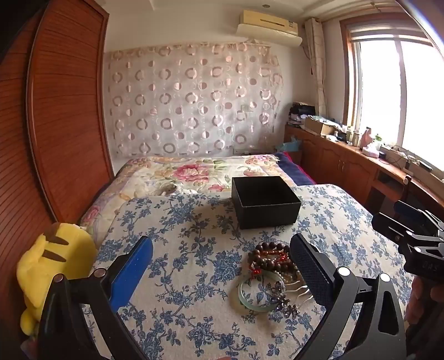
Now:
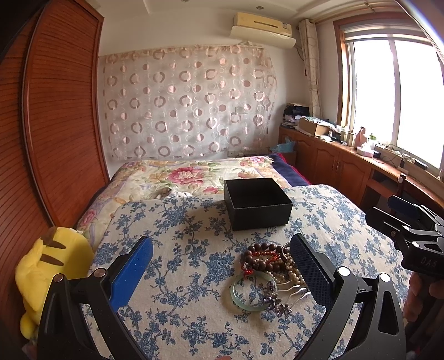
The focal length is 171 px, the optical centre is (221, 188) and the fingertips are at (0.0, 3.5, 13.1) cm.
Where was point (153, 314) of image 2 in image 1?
[157, 314]
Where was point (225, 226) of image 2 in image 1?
[232, 225]
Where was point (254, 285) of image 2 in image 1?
[262, 285]
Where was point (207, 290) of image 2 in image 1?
[213, 289]
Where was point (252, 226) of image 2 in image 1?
[259, 225]
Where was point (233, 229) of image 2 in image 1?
[240, 227]
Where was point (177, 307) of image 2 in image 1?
[182, 307]
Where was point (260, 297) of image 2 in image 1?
[268, 297]
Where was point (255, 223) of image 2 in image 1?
[263, 221]
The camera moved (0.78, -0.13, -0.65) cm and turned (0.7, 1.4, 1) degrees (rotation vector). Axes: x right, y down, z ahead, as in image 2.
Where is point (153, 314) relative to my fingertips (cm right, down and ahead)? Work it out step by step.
Match in image 1: (157, 314)
Lens distortion: too large to triangulate
Depth by eye ~ 17.7 cm
Right of the camera ~ -9.7 cm
Down from the camera ~ 17.8 cm
From the fingertips = (right, down, depth) - fingertips = (-9.7, 17.8, 17.7) - (0.0, 3.5, 13.1) = (-9.7, 14.3, 4.6) cm
If I closed now, would that point be between the fingertips? no
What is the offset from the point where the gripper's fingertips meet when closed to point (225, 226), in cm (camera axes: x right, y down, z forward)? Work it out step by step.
Match in image 1: (232, 225)
Lens distortion: small
Corrected for the turn = (232, 225) rotated by (-0.7, -1.4, -1) degrees = (228, 227)
Shift in x = 228 - 225 = 3 px, too small to triangulate
Depth by eye ~ 35.7 cm
Right of the camera ~ 0.7 cm
Down from the camera ~ 8.2 cm
From the fingertips = (right, down, depth) - fingertips = (0.7, 8.2, 35.7) - (0.0, 3.5, 13.1) = (0.7, 4.7, 22.6) cm
If I closed now, would that point be between the fingertips? no
